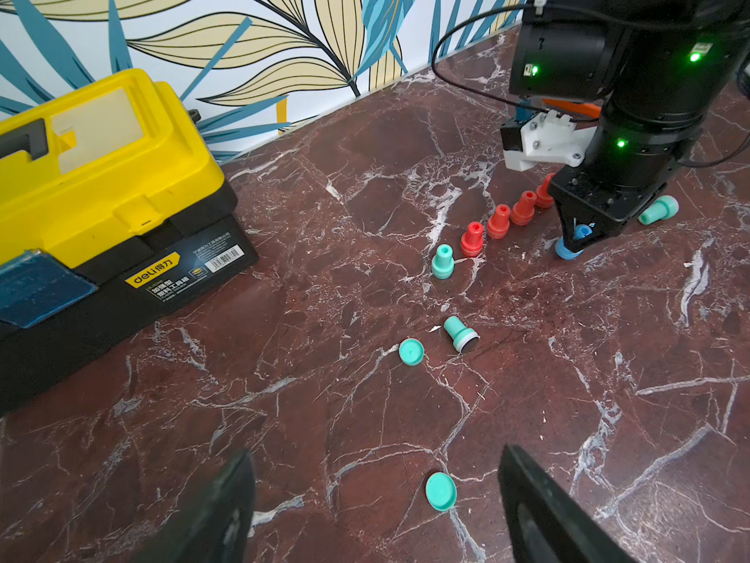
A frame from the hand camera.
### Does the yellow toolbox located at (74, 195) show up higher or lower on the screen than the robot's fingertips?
Higher.

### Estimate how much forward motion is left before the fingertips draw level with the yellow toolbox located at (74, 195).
18.8 cm.

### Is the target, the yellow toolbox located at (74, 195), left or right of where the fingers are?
Left.

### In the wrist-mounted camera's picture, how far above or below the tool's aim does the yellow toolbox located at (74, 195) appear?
Up 3.1 cm.

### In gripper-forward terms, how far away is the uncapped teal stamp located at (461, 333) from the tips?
20.6 cm.

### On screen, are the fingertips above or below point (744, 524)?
Above.

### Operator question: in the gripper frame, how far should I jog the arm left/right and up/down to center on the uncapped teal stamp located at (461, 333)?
Right 8.7 cm, then down 10.6 cm.

